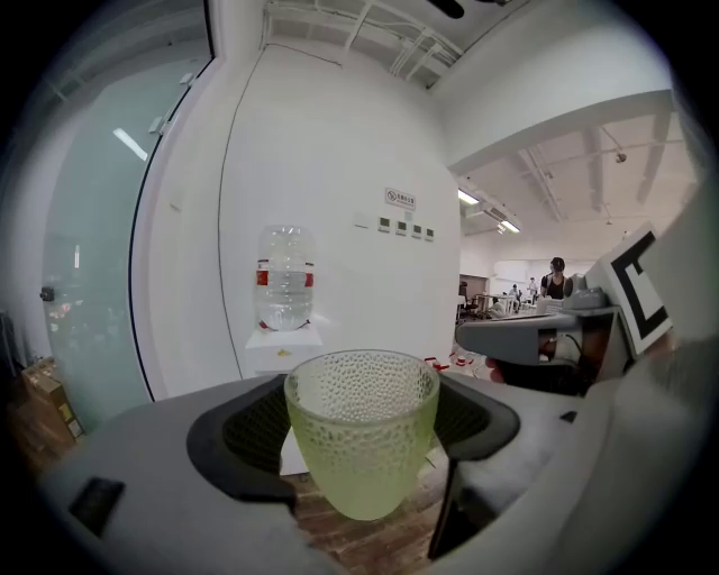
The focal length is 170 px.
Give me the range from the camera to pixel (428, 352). 129.6 centimetres
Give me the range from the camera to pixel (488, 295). 523.1 centimetres
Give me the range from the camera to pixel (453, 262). 133.8 centimetres
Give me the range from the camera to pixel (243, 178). 70.4 centimetres
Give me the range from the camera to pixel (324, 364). 10.0 centimetres
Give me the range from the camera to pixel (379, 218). 104.3 centimetres
